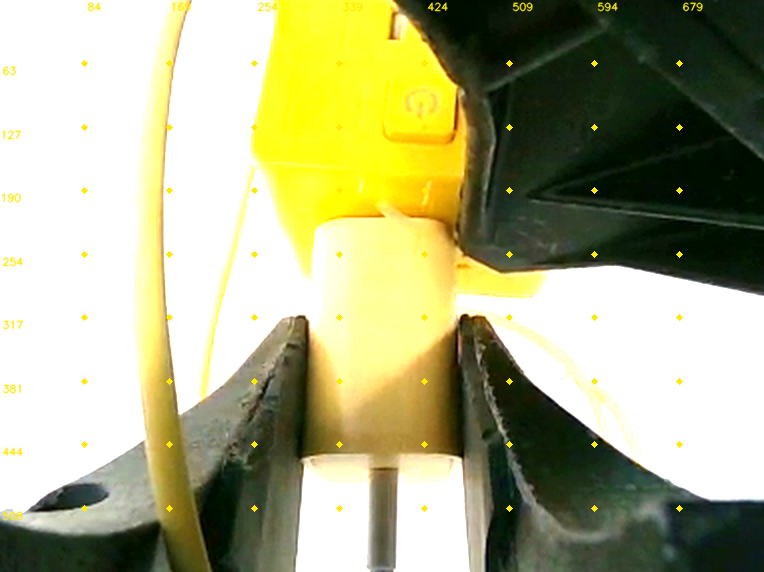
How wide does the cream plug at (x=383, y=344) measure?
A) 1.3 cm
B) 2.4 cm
B)
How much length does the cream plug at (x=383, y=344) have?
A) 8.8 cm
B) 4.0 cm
B)
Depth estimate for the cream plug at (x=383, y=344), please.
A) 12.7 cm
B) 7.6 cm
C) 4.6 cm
A)
